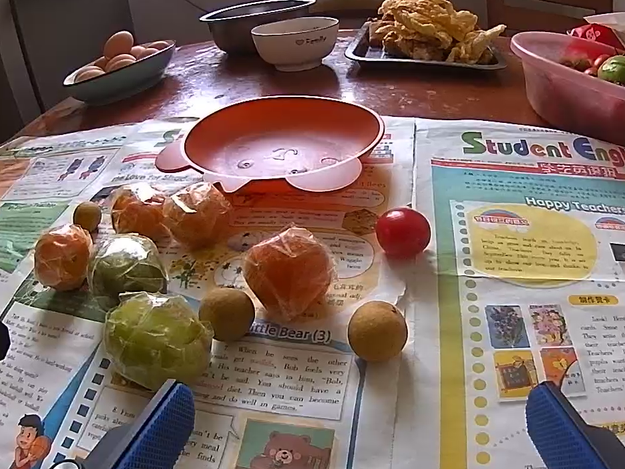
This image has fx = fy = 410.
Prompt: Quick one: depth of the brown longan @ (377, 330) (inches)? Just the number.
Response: 6.6

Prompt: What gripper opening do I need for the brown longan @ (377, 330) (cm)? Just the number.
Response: 2.5

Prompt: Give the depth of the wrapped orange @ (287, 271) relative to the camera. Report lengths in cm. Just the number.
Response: 17.8

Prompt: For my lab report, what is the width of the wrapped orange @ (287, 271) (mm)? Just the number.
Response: 39

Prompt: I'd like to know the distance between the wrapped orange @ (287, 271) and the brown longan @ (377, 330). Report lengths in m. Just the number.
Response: 0.047

